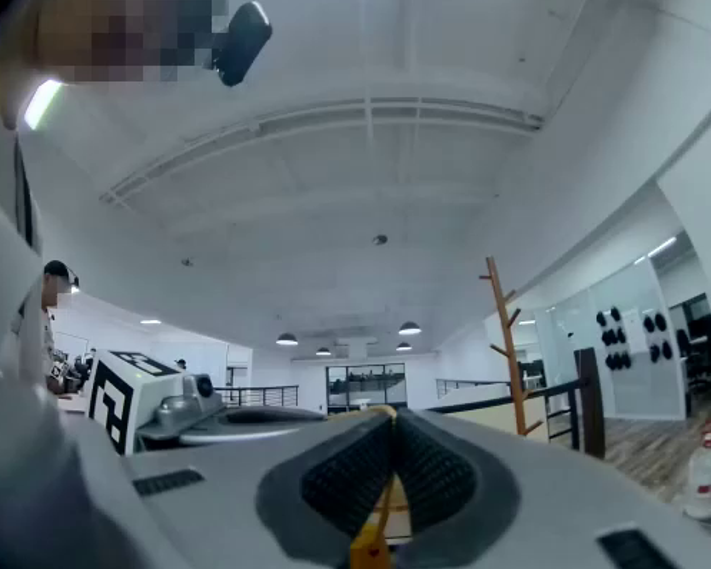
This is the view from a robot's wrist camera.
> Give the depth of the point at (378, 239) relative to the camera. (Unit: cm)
264.7
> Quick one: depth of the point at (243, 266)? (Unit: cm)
425.6
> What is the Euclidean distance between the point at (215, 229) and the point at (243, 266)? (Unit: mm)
1068
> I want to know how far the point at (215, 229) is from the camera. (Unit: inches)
131.3
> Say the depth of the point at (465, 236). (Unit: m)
3.598
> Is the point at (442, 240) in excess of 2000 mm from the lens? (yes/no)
yes
